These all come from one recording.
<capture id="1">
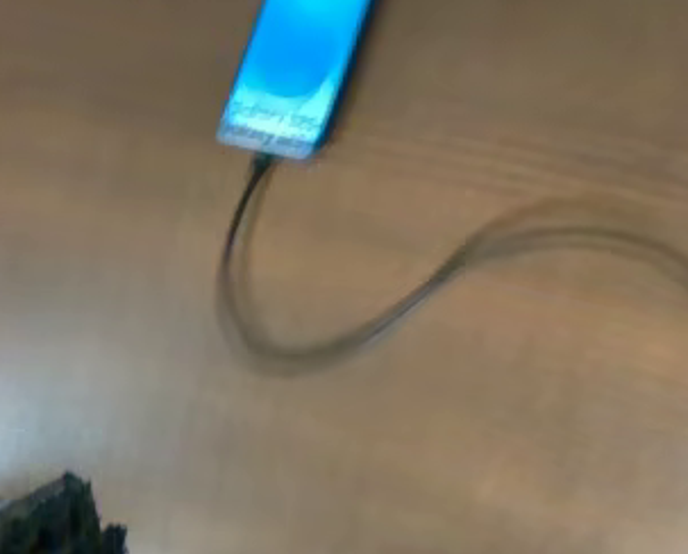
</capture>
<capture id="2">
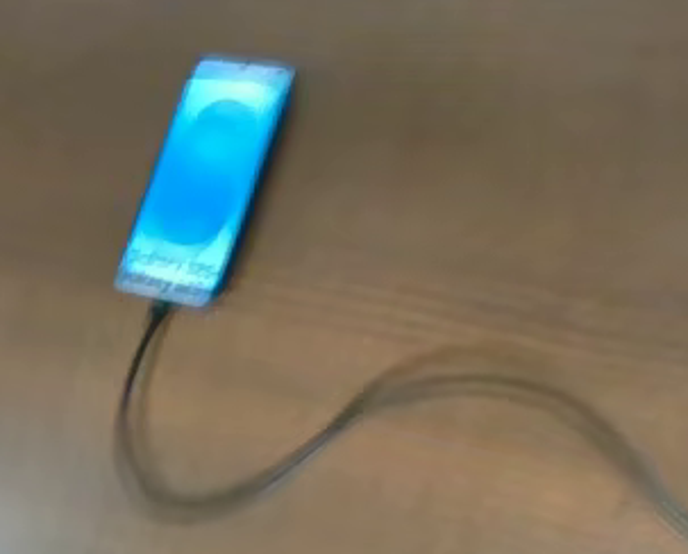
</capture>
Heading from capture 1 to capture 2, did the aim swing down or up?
Up

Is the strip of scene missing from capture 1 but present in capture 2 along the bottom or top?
Top

